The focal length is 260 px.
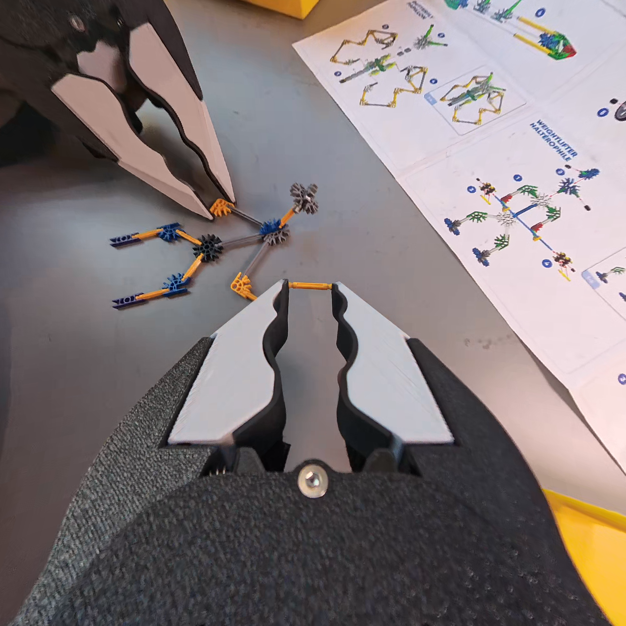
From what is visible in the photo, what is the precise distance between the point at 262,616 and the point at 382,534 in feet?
0.070

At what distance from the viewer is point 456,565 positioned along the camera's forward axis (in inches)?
1.65

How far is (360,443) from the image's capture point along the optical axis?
2.83 inches

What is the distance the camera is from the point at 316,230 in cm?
20.7

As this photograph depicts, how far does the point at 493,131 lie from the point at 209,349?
0.284 meters

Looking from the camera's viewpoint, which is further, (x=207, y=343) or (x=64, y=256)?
(x=64, y=256)

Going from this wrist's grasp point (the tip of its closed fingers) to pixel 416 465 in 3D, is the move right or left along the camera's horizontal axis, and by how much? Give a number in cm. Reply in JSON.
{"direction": "right", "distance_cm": 2.3}

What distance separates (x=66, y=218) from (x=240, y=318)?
228 millimetres

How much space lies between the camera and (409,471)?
0.202 ft

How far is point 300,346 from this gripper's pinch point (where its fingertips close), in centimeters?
4.9

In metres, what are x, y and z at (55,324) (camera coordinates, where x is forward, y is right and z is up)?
(0.196, -0.191, -0.008)

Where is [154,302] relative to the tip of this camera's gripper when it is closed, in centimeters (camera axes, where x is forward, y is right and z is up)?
(4.5, -11.9, -0.7)

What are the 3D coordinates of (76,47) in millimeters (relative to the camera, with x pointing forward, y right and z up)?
(148, -134, 150)

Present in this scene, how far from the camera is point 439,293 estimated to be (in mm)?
188

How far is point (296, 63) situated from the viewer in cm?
25.7

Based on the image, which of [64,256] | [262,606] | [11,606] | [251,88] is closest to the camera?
[262,606]

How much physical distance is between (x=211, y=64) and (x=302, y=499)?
0.369 m

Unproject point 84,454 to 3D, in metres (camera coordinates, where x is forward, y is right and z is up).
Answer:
(0.170, -0.148, -0.091)

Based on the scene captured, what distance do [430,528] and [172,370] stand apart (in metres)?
0.077

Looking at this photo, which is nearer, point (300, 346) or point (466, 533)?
point (466, 533)

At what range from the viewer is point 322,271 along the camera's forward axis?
197 mm

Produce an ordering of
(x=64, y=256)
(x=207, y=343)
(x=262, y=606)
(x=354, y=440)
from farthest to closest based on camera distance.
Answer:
1. (x=64, y=256)
2. (x=207, y=343)
3. (x=354, y=440)
4. (x=262, y=606)

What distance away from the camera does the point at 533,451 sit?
0.157 m

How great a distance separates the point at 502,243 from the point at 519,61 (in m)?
0.182

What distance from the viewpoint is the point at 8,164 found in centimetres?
24.0

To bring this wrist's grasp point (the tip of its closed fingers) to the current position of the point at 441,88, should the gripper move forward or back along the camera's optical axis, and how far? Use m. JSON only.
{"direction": "forward", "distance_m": 0.085}

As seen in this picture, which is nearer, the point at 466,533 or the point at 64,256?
the point at 466,533
